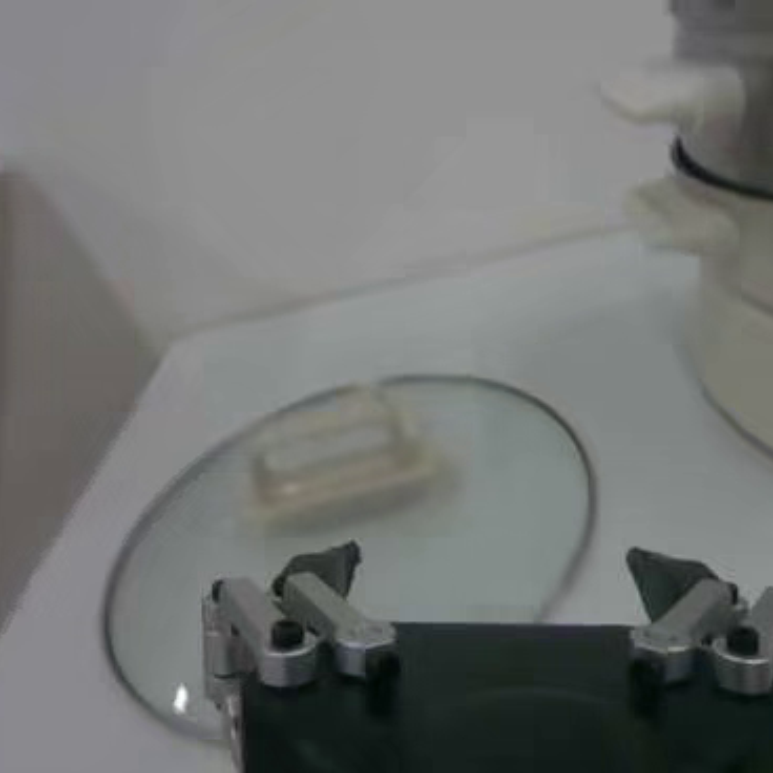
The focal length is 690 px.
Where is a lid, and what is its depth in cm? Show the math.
Location: (431, 467)
Edges: (105, 624), (582, 450)
Size in pixels = √((582 − 105)² + (624 − 450)²) = 508 px
Physical size ≈ 28.0 cm
Distance from the camera = focal length × physical size ÷ size in pixels = 690 × 28.0 ÷ 508 = 38.0 cm
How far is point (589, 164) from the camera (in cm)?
65.3
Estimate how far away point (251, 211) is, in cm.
64.9
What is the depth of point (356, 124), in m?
0.618
